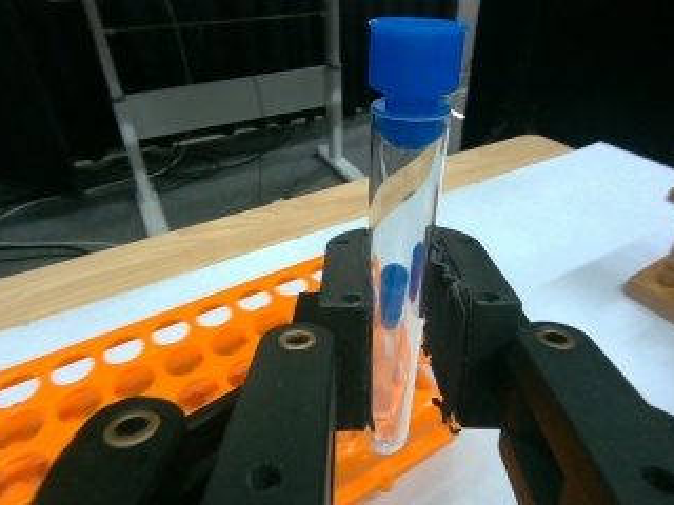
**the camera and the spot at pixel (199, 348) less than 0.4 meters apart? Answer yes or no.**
Yes

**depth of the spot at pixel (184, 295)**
About 0.328 meters

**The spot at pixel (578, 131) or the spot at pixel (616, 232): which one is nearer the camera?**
The spot at pixel (616, 232)

